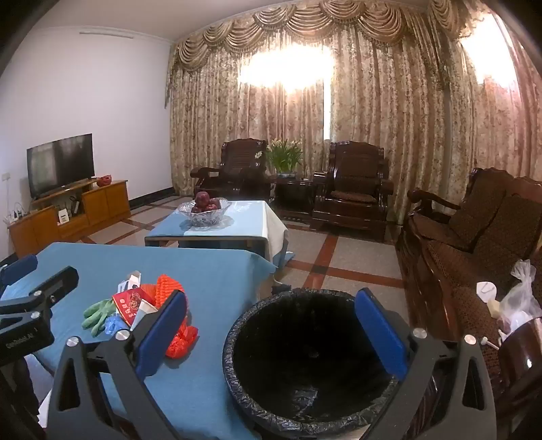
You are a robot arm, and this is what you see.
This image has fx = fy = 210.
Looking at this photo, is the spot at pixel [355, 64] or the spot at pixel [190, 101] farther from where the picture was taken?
spot at pixel [190, 101]
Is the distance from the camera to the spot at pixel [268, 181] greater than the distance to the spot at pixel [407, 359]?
yes
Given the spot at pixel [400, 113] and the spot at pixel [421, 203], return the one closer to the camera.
spot at pixel [421, 203]
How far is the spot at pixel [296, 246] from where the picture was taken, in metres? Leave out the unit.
1.85
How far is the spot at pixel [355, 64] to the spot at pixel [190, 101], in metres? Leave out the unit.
2.88
